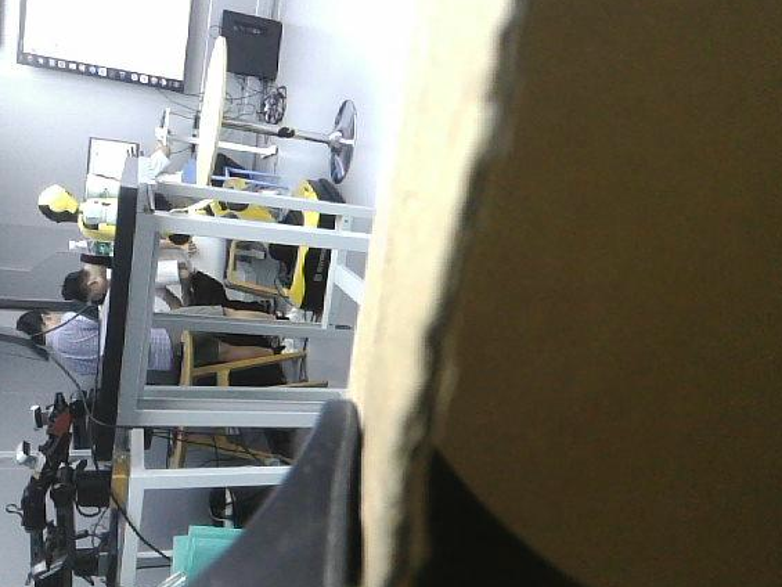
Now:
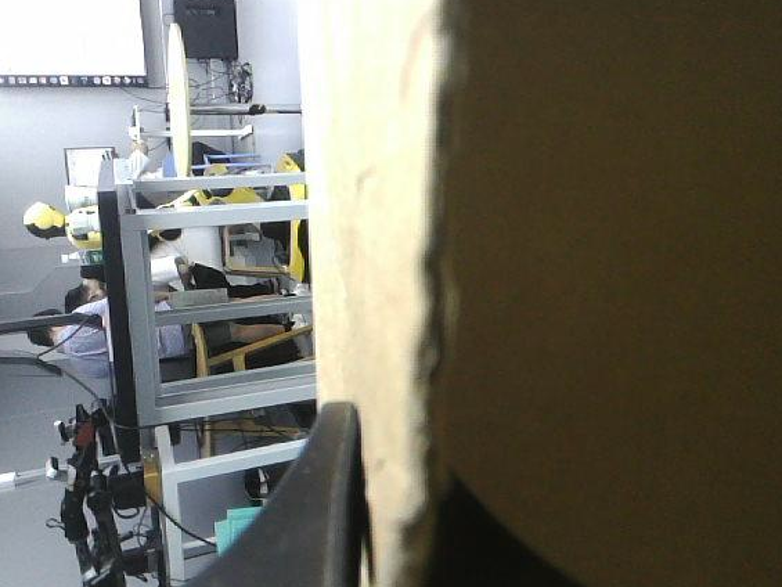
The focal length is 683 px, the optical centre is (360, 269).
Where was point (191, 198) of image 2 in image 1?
[206, 207]
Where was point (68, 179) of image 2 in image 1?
[88, 167]
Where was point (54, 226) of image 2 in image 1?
[67, 211]
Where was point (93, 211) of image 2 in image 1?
[109, 203]
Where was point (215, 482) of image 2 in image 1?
[181, 495]
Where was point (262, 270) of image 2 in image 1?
[261, 289]
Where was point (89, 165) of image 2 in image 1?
[111, 157]
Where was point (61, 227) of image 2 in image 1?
[74, 213]
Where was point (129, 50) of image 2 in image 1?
[171, 53]
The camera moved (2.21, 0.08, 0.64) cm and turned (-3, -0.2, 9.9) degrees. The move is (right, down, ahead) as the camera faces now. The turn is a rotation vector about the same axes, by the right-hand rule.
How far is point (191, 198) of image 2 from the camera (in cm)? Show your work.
Same point in image 1: (206, 207)
Lens distortion: small
With the camera's turn undone = (206, 207) rotated by (3, 0.2, -9.9) degrees = (196, 198)
Shift in x = 196 - 191 = 5 px, too small to triangulate
Depth by eye ≈ 314.1 cm
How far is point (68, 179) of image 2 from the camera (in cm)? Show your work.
Same point in image 1: (88, 167)
Lens distortion: small
With the camera's turn undone = (88, 167) rotated by (3, 0.2, -9.9) degrees = (72, 179)
Shift in x = 72 - 68 = 4 px, too small to triangulate
Depth by eye ≈ 513.4 cm
